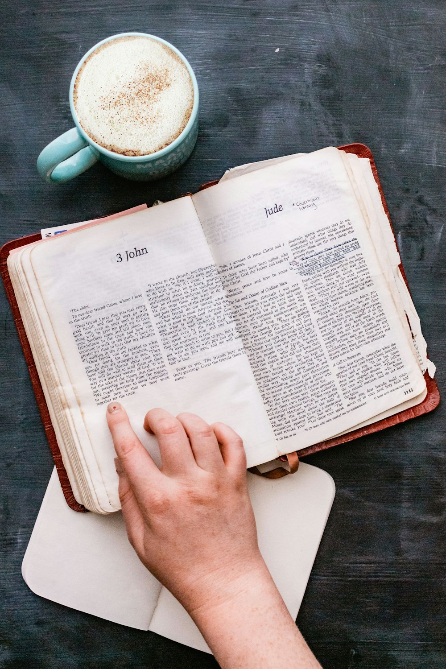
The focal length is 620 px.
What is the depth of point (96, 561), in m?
0.509
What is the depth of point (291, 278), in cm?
49.5
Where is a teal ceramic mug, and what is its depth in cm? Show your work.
Pixel: (89, 151)
Endpoints: (37, 166), (196, 116)
Span in pixels = sqrt((196 - 37)**2 + (166 - 116)**2) = 167 px
Physical span ~ 11.8 cm
Depth = focal length * physical span / span in pixels = 620 * 11.8 / 167 = 43.8 cm
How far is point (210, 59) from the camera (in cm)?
50.8
